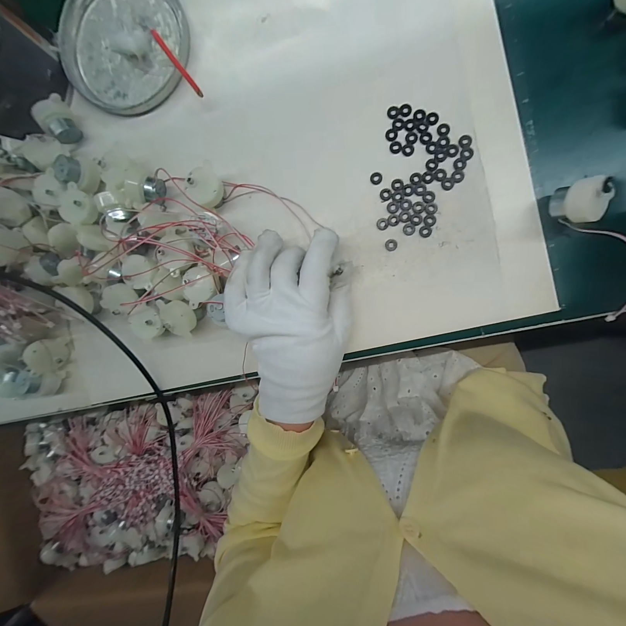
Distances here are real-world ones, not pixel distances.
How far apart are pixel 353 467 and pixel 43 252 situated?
1.187 ft

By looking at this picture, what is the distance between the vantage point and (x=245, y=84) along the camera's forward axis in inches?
10.00

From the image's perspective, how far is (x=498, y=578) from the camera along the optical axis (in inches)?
5.91

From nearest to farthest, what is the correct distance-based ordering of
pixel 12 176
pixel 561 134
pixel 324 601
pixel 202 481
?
pixel 324 601 → pixel 561 134 → pixel 12 176 → pixel 202 481

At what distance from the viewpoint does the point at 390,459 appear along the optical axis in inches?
9.30

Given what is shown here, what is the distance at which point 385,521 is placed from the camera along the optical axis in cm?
19.0

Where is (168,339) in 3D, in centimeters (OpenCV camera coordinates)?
(-15.1, 2.7, 28.4)

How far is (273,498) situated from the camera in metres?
0.276

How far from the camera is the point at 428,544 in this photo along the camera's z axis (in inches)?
6.80

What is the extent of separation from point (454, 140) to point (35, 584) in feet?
2.644

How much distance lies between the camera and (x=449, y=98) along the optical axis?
233mm

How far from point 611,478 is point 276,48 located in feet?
4.846

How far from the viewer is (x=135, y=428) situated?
0.401 m

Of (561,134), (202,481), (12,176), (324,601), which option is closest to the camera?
(324,601)

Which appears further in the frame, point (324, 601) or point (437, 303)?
point (437, 303)

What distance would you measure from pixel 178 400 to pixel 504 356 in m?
0.467

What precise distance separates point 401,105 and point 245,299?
0.716 ft

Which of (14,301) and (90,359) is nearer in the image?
(14,301)

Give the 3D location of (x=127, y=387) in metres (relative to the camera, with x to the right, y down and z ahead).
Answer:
(-0.227, 0.091, 0.334)

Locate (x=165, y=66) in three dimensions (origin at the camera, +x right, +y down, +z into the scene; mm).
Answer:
(-145, -242, 267)

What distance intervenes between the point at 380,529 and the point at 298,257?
206 millimetres

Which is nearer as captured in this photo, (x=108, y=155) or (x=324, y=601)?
(x=324, y=601)

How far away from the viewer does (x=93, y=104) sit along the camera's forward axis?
0.275m
